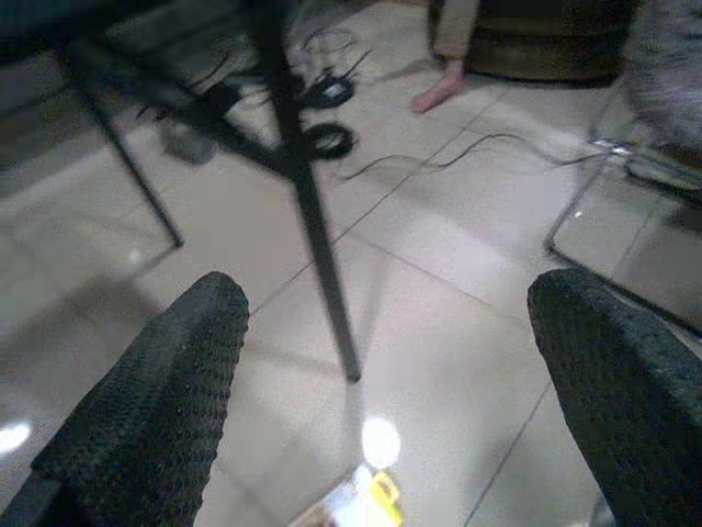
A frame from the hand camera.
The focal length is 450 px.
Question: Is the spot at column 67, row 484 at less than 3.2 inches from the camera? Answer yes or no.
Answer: Yes.

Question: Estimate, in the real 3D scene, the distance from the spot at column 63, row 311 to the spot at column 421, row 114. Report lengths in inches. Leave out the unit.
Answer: 42.7

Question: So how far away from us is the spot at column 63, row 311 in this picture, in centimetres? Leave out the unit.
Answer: 99.7

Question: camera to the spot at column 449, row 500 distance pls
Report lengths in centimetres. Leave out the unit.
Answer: 66.7

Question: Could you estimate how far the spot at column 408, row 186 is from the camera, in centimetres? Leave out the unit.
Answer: 113.3

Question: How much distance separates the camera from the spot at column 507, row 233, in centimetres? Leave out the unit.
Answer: 98.8

